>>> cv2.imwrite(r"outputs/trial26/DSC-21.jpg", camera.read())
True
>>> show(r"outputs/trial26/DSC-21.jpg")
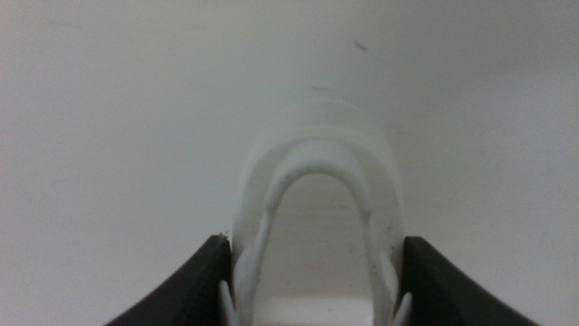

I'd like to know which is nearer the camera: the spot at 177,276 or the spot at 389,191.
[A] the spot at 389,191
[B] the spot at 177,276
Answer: B
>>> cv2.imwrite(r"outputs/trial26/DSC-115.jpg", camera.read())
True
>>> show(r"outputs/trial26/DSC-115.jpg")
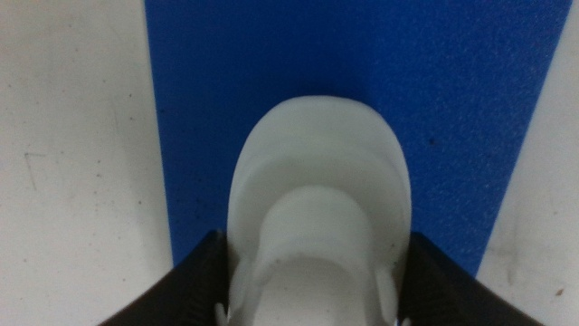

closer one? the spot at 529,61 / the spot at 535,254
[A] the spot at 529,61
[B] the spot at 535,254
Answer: A
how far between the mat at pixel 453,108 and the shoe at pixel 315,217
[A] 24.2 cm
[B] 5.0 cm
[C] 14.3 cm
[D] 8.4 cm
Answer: B
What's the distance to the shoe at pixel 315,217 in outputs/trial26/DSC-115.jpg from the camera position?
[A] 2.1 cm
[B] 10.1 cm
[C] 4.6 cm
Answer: B
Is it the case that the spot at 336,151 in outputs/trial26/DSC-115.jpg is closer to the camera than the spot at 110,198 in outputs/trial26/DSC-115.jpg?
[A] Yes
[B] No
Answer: A
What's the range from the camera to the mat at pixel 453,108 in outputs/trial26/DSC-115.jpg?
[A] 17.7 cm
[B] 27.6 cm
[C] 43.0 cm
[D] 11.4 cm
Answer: D
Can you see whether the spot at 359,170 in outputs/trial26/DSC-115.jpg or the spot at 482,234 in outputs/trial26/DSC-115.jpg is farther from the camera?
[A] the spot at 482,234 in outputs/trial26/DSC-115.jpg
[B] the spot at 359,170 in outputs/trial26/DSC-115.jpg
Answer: A
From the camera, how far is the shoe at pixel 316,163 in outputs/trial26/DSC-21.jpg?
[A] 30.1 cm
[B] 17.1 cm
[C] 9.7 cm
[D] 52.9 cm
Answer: B
